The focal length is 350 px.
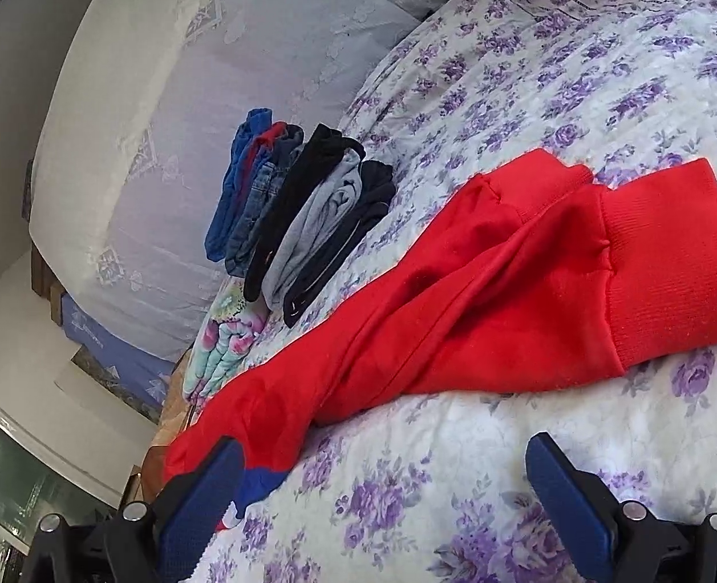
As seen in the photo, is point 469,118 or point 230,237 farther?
point 230,237

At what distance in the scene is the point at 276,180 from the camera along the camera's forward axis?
48.7cm

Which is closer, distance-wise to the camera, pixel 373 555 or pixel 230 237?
pixel 373 555

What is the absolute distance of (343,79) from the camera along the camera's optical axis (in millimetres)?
697

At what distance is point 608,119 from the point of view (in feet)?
0.553

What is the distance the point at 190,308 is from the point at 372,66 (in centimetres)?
97.9

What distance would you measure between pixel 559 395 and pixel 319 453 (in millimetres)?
171

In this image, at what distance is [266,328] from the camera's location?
25.60 inches

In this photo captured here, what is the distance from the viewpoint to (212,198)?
0.933m

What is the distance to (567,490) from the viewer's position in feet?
0.223

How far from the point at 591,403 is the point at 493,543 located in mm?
59

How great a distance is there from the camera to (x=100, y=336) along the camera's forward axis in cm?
145.5

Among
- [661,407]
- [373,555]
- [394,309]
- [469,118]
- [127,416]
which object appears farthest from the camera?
[127,416]

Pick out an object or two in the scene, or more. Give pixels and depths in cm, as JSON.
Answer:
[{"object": "bedspread", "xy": [441, 578], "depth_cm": 9.2}]

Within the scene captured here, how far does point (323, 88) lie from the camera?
72.1 cm

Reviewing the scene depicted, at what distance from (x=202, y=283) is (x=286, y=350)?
918 millimetres

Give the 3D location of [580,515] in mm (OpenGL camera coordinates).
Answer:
(54, -53, -59)

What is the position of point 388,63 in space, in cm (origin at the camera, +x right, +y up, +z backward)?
(5.3, 50.0, -64.6)
